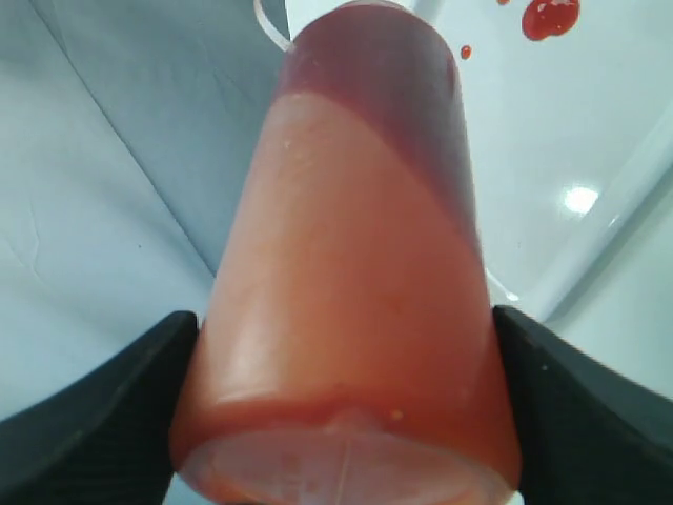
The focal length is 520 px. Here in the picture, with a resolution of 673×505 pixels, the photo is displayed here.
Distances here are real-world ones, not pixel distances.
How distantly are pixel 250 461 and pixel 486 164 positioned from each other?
0.30 meters

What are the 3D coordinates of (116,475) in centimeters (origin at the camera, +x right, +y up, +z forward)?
(-3.3, -3.8, 8.0)

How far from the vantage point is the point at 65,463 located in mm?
67

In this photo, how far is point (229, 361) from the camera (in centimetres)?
8.8

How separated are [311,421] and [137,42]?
3.599ft

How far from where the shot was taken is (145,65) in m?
1.03

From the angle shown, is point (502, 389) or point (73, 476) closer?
point (73, 476)

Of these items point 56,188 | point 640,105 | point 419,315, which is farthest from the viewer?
point 56,188

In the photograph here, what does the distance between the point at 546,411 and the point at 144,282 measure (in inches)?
37.83

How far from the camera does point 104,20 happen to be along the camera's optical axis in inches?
39.21

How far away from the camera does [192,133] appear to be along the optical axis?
1.06m

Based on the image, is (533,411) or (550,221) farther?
(550,221)

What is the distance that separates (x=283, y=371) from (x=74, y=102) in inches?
39.54

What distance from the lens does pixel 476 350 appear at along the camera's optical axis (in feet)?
0.30

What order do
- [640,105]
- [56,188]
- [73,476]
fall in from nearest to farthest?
1. [73,476]
2. [640,105]
3. [56,188]

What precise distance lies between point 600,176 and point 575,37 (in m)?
0.08

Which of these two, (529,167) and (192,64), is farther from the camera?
(192,64)

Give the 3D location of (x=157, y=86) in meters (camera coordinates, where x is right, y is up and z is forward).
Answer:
(-0.354, 0.283, 1.039)

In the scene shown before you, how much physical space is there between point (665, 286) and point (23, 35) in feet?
3.34

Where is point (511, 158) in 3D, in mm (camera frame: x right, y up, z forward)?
(113, 45, 333)

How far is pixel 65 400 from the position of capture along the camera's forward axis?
79 millimetres

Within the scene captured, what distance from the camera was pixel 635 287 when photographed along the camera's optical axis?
10.83 inches

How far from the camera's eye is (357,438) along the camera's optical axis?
80mm
